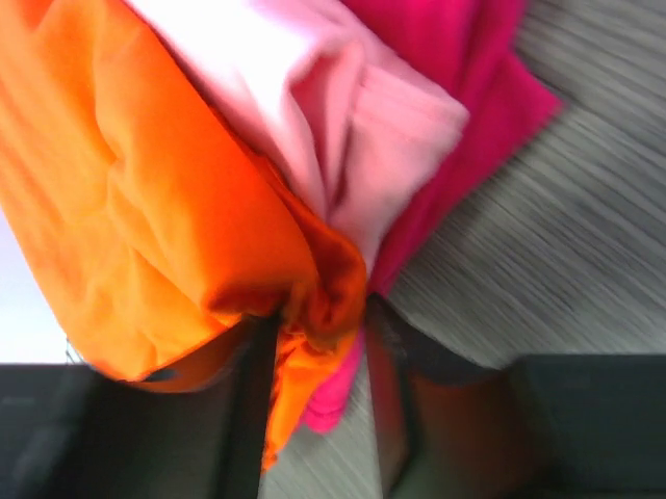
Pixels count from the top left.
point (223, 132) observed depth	0.114 m.
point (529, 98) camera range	0.098 m.
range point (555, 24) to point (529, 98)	0.019 m.
